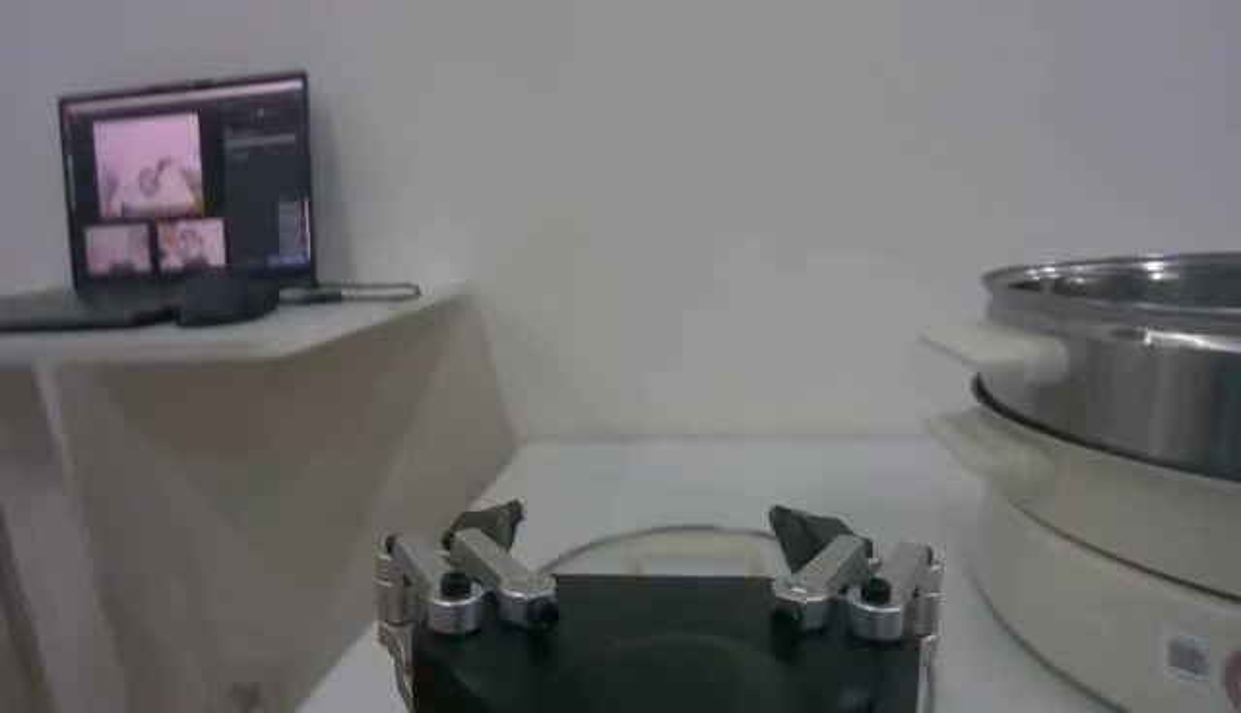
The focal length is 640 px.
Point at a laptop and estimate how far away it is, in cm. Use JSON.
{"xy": [187, 154], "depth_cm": 77.7}
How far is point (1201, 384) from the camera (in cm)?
28.2
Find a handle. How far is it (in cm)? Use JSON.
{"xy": [984, 345], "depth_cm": 35.9}
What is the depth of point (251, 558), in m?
0.949
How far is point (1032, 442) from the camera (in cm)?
35.8
